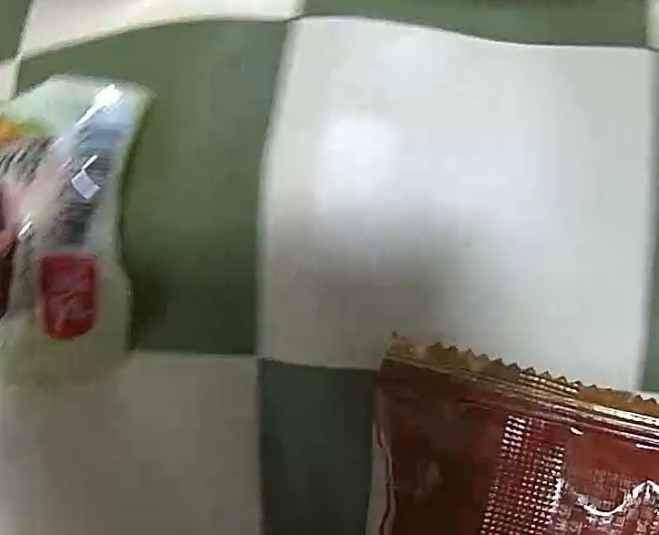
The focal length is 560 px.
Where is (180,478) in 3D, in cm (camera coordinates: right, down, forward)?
(-3.8, 4.8, 12.6)

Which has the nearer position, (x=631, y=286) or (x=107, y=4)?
(x=631, y=286)

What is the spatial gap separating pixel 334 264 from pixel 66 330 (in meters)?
0.072

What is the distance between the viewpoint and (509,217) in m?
0.117

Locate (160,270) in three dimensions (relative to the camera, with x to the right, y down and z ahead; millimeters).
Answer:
(-41, -1, 133)

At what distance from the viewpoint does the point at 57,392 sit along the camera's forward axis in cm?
13.3

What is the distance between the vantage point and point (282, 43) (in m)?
0.137

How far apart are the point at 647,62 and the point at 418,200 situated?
65 millimetres

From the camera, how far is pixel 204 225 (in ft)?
0.434

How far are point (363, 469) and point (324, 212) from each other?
58 mm

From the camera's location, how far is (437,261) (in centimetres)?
12.0

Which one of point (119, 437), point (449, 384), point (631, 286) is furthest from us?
point (119, 437)

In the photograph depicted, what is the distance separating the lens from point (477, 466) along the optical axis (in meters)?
0.086

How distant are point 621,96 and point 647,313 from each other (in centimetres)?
5.2

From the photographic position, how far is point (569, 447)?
0.265 ft

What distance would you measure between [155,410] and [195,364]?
0.61 inches

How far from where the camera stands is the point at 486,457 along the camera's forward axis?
8.5 centimetres

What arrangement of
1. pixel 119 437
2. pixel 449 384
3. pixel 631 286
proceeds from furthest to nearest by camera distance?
pixel 119 437 → pixel 631 286 → pixel 449 384

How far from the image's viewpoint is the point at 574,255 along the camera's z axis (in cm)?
11.3

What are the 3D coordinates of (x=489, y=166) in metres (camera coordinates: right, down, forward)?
(0.034, -0.023, 0.120)

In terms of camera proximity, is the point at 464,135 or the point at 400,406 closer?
the point at 400,406

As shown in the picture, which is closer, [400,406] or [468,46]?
[400,406]

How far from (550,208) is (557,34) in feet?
0.149
